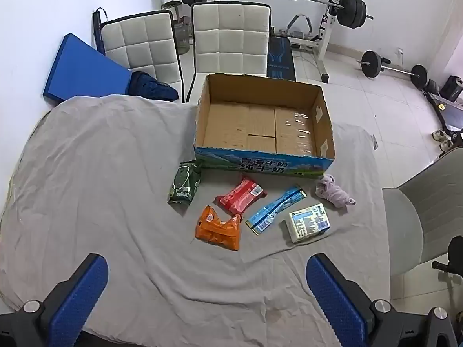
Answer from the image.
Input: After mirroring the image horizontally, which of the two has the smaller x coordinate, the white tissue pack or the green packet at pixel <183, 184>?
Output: the white tissue pack
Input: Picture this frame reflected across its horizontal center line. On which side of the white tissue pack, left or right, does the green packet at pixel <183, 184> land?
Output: left
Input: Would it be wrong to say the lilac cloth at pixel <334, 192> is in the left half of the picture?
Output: yes
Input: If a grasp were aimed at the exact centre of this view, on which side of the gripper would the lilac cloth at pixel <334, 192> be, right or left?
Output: right
